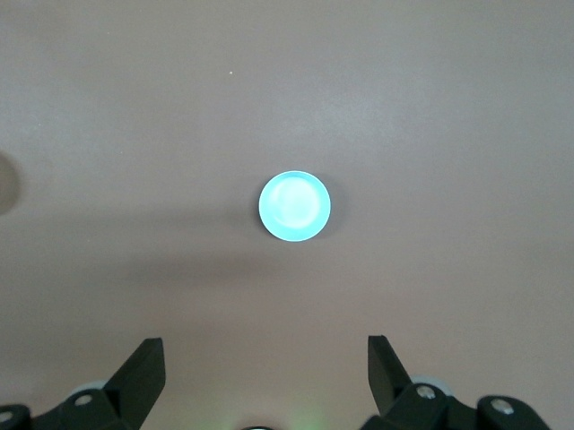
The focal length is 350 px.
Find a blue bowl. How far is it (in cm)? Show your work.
Location: (293, 201)
Edges: (259, 206), (330, 206)
Size in pixels = 330 - 259 = 71 px
Actual size: about 12.0 cm
Depth = focal length * actual size / size in pixels = 350 * 12.0 / 71 = 59.2 cm
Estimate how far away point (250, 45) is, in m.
0.570
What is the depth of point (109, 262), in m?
0.633
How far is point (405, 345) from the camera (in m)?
0.661
